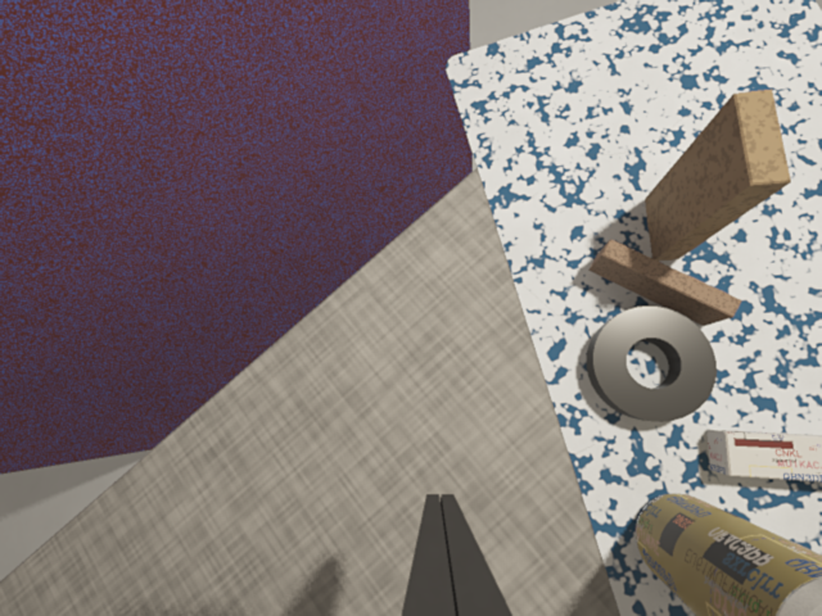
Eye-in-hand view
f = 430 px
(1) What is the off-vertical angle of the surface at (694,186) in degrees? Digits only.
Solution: 0
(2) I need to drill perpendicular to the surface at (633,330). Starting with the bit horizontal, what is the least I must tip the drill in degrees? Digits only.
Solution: 90
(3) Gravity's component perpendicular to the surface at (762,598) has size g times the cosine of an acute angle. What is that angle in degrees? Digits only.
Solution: 90
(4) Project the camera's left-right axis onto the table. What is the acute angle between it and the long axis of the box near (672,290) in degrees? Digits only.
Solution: 31
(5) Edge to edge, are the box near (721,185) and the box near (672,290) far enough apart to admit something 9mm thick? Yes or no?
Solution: Yes.
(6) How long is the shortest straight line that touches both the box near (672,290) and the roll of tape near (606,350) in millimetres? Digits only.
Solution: 6
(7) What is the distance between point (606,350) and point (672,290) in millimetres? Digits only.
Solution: 53
